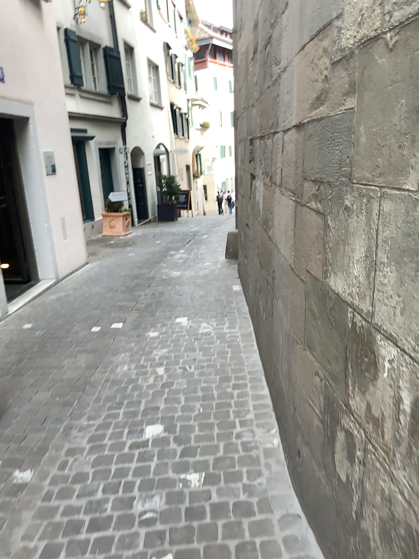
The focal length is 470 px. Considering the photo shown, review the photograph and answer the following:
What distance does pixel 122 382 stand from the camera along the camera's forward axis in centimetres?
332

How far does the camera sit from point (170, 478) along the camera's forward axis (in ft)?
7.36

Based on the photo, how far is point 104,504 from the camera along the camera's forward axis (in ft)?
6.91

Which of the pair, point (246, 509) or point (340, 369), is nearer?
point (340, 369)

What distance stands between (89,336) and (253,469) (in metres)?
2.46

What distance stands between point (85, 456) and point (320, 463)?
52.7 inches

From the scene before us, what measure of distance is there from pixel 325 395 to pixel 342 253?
55cm

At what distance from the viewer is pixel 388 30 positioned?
104 cm

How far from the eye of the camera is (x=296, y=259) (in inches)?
79.0

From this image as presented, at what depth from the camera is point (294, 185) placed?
2.04 metres

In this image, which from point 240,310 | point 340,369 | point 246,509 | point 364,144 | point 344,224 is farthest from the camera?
point 240,310

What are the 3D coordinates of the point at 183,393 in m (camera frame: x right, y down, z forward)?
(-0.17, 0.79, 3.08)

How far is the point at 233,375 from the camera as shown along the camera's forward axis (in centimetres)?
327

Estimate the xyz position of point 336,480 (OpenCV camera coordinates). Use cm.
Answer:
(43, 70, 157)

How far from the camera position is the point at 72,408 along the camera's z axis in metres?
3.02

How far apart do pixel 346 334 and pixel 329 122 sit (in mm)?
664

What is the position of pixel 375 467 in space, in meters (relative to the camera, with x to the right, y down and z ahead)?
(0.44, 0.51, 1.24)

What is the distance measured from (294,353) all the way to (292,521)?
688 mm

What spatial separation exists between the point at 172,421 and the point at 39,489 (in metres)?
0.80

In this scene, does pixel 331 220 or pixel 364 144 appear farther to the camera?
pixel 331 220

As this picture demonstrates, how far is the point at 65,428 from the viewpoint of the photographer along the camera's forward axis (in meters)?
2.79

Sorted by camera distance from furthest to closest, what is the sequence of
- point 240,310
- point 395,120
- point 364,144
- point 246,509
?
point 240,310, point 246,509, point 364,144, point 395,120

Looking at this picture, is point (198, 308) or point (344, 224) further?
point (198, 308)
